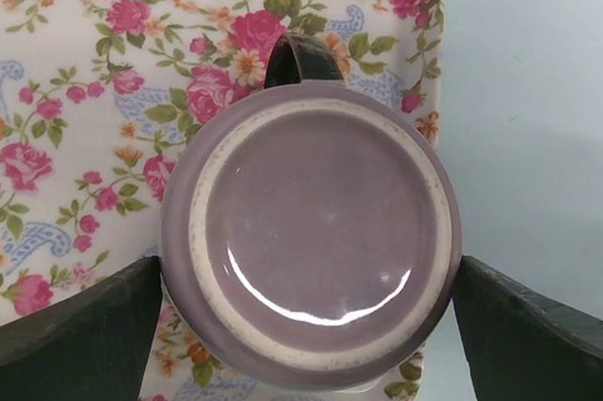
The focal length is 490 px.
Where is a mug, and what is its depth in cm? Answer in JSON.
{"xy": [310, 251], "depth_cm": 12.6}
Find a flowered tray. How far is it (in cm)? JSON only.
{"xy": [80, 34], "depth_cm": 20.2}
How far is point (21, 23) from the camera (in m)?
0.20
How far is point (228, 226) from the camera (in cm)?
12.1
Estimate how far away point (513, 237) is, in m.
0.24
